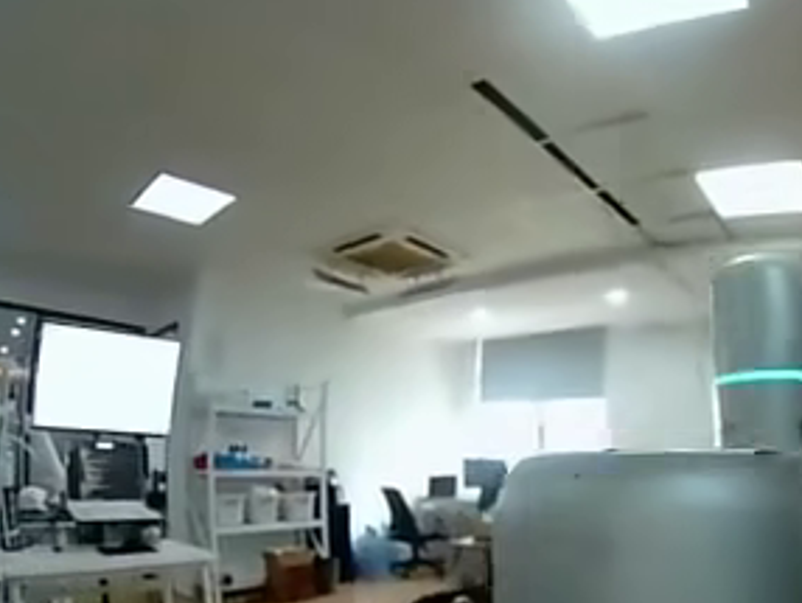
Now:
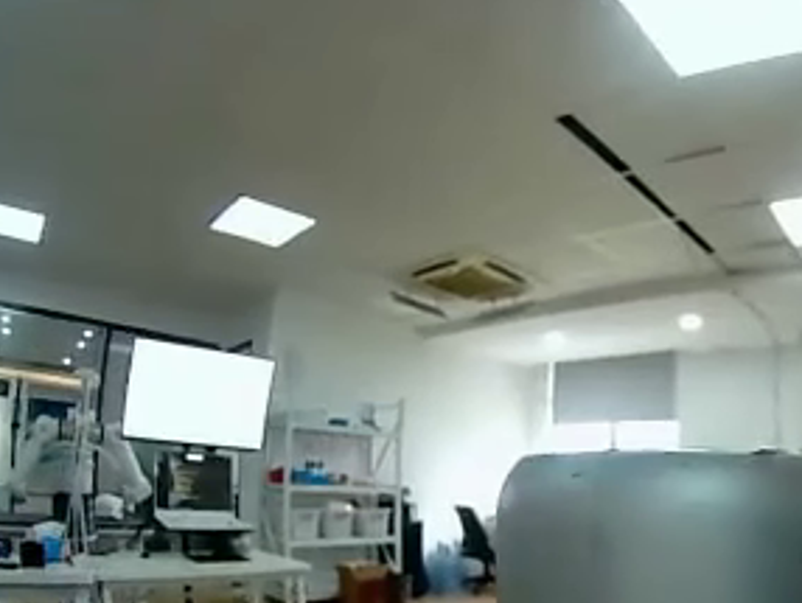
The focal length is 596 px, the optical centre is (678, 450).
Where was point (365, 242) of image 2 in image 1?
[287, 219]
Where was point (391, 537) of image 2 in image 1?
[317, 520]
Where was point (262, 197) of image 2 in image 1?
[182, 175]
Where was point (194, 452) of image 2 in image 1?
[104, 440]
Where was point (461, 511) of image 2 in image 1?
[387, 493]
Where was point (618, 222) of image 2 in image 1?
[541, 194]
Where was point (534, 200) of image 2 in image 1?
[453, 172]
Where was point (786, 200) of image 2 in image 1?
[712, 170]
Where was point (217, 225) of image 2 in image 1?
[138, 204]
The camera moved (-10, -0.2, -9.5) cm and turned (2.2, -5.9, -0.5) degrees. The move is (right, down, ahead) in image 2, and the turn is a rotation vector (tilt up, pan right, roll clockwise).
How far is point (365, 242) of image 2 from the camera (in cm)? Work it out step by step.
Match in image 1: (287, 219)
Lens distortion: too large to triangulate
Estimated depth ≈ 343.0 cm
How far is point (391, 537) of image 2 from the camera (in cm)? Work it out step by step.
Match in image 1: (317, 520)
Lens distortion: too large to triangulate
Estimated depth ≈ 462.2 cm
